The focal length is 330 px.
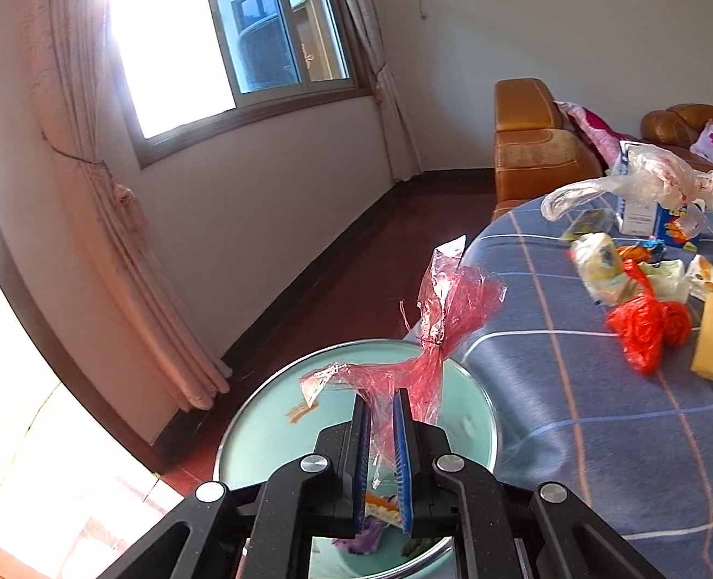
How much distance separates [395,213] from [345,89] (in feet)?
3.133

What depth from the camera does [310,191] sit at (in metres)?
1.681

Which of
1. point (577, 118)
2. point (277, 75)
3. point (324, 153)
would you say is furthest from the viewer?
point (324, 153)

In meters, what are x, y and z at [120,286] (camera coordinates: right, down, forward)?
(-0.639, -0.022, 0.742)

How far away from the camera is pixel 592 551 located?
0.037m

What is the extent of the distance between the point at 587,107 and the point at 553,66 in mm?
407

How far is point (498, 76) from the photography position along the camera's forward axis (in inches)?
78.88

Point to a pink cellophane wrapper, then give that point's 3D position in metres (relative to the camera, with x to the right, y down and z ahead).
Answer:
(445, 319), at (0.041, 0.014, 0.152)

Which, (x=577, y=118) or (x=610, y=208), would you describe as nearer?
(x=610, y=208)

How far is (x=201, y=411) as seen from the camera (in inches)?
41.71

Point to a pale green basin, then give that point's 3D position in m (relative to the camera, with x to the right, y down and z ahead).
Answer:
(272, 438), at (-0.084, 0.143, 0.296)

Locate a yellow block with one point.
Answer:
(711, 341)

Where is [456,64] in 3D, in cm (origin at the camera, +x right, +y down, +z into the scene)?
(72.5, -175.8, 208.0)

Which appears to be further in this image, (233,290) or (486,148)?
(486,148)

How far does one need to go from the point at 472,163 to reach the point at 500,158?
1.560 meters

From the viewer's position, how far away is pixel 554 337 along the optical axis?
237 mm

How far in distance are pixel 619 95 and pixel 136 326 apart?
314.0 cm

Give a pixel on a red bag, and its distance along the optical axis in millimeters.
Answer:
(646, 330), 180 millimeters

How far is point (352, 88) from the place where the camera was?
2.015 m

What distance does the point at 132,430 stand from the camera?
0.828 m

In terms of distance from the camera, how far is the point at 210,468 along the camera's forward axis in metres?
0.894
